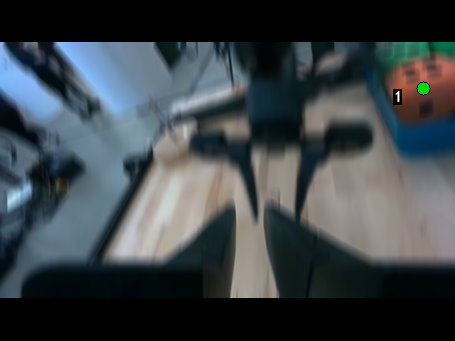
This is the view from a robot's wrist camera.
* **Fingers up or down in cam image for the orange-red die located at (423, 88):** up
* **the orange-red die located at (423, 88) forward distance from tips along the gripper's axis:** 25.2 cm
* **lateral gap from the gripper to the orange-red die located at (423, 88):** right 26.7 cm
